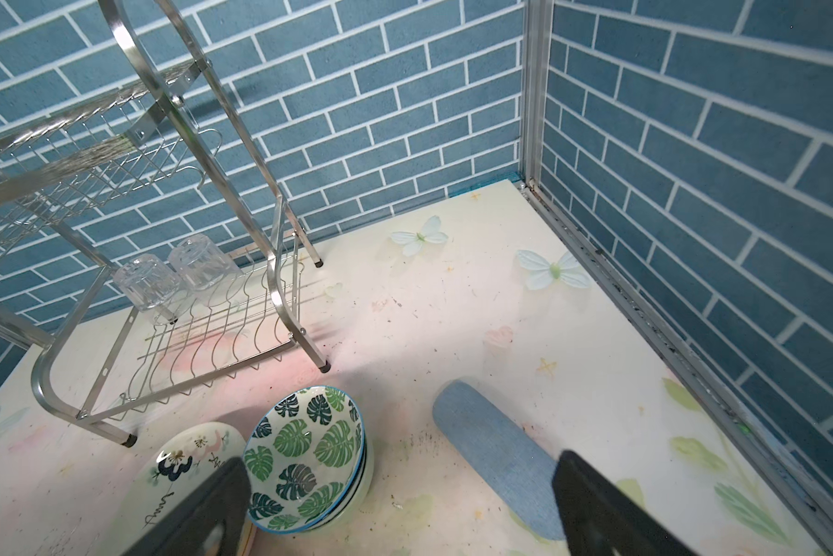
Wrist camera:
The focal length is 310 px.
Determine the vertical component, in the gripper camera image, of the dish rack seen at (47, 178)'s offset from the gripper's pointing line.
5.3 centimetres up
Do you need to move left to be aligned with the leaf-patterned bowl seen at (303, 450)?
yes
Does the end effector have to travel left to line up with the dish rack seen at (47, 178)?
yes
Tell me whether the floral plate seen at (202, 446) sits left of the fingers.
yes
